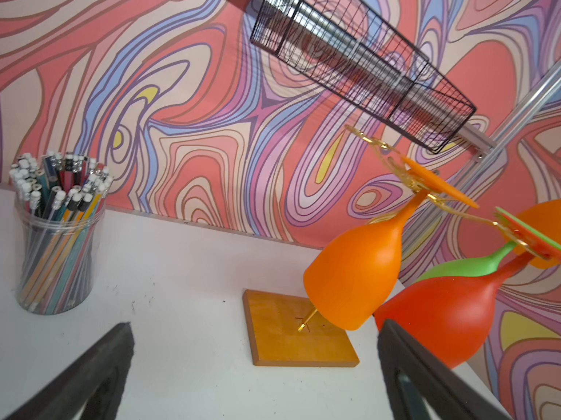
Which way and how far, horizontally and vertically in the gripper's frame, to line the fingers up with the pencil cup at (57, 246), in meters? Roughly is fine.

0.21 meters left; 0.08 meters down

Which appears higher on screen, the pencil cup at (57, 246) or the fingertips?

the pencil cup at (57, 246)

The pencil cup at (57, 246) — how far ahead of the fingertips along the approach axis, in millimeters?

161 millimeters

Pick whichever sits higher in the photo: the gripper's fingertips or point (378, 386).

the gripper's fingertips

